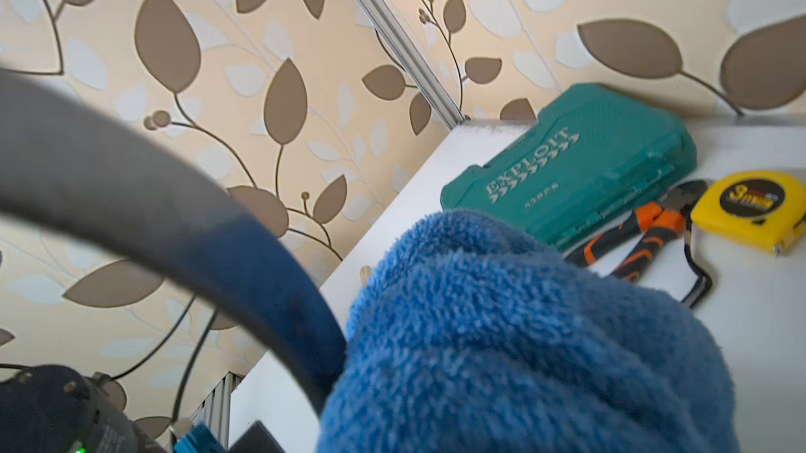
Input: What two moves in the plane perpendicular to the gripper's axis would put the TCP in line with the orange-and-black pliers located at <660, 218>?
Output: Shift 23.3 centimetres right and 5.2 centimetres down.
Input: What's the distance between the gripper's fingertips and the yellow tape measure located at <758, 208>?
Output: The gap is 31.4 centimetres.
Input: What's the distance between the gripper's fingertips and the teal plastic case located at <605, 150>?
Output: The gap is 34.4 centimetres.
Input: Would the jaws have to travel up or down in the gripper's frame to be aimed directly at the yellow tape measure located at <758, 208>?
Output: The gripper should go down.
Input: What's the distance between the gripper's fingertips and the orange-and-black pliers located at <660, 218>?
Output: The gap is 31.5 centimetres.
